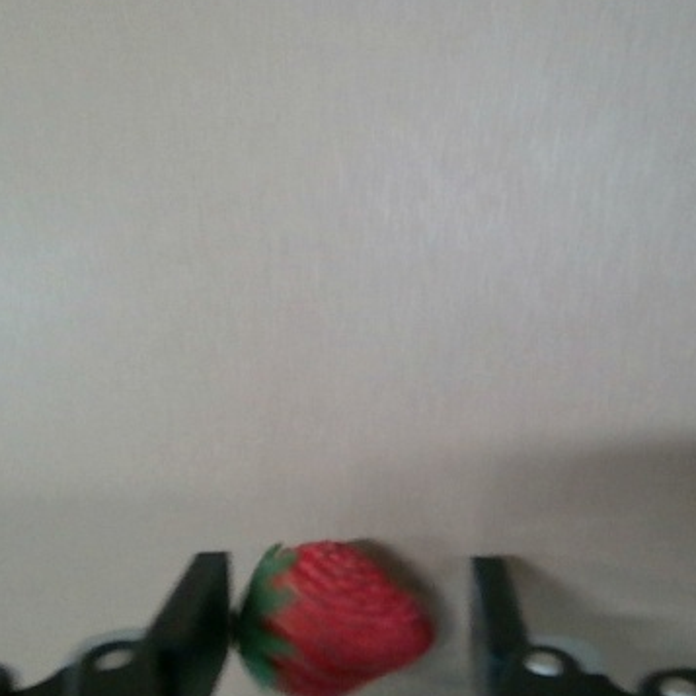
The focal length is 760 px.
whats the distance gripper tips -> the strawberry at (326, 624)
1.6 cm.
